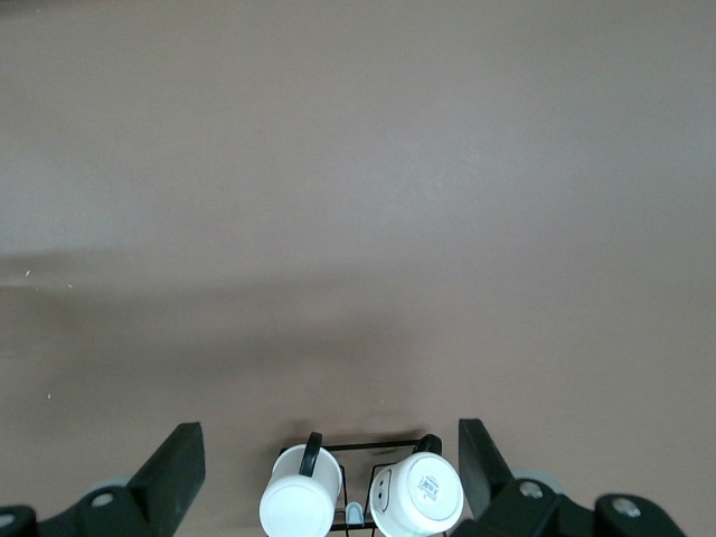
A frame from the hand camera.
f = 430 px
Query: Would the cup at (297, 508) remain out ahead of the end effector after it moves 600 millimetres forward?
Result: Nope
Query: Is the cup at (297, 508) positioned to the left or right of the gripper in this frame?
Result: left
Query: Is it an upward or downward move in the gripper's image to point at the cup at (297, 508)?
Result: down
